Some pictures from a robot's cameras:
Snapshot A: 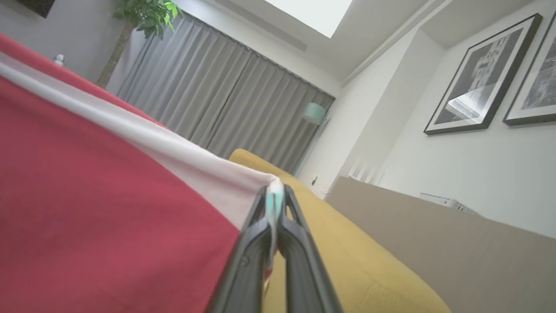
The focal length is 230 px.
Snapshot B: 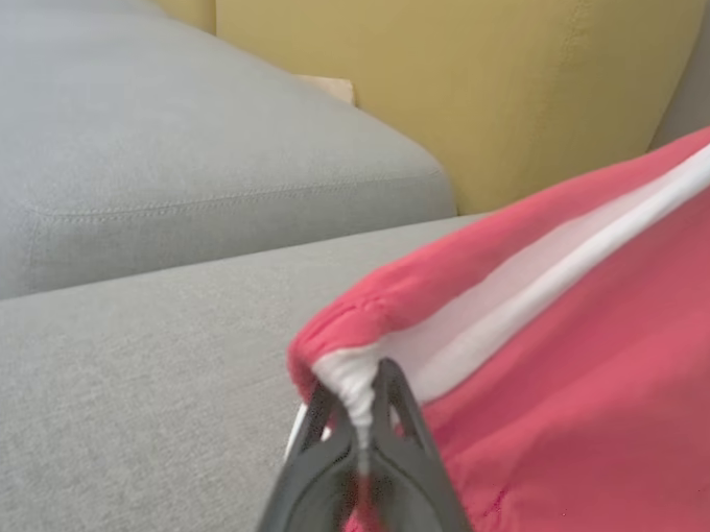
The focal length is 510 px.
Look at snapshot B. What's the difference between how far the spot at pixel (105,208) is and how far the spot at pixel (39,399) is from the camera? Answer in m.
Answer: 0.27
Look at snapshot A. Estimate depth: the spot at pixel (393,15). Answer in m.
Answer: 2.11
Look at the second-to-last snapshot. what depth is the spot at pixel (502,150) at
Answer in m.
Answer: 0.93
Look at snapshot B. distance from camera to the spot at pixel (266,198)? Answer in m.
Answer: 0.56
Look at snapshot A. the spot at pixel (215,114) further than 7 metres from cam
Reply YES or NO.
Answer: NO
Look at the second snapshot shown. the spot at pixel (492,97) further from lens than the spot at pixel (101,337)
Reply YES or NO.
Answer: YES
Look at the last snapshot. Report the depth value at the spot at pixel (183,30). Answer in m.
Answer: 1.20
